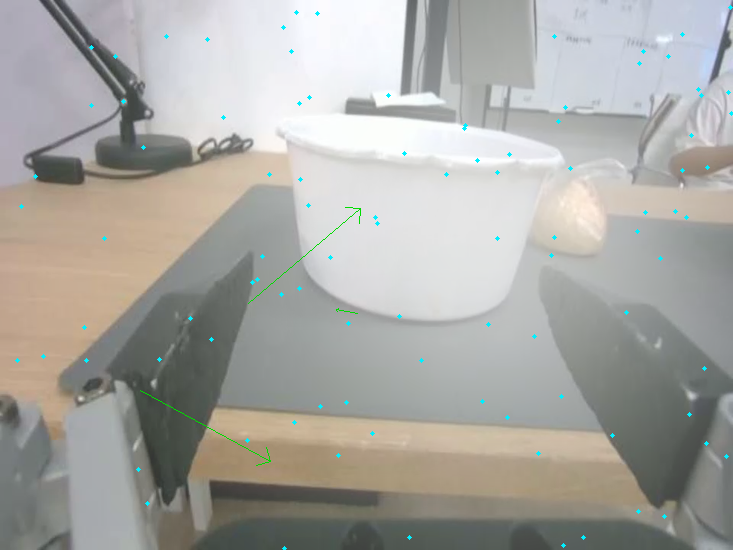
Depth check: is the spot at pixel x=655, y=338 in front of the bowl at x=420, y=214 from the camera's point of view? Yes
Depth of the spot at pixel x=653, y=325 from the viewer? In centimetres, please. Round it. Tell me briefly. It's roughly 9 cm from the lens.
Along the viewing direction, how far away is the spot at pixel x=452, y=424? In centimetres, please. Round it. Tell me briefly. The spot at pixel x=452, y=424 sits about 21 cm away.
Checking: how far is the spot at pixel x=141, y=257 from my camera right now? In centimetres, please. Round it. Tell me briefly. Approximately 34 cm.
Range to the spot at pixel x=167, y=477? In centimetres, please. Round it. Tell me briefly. 8 cm or so.
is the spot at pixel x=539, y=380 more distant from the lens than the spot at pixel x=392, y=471 Yes
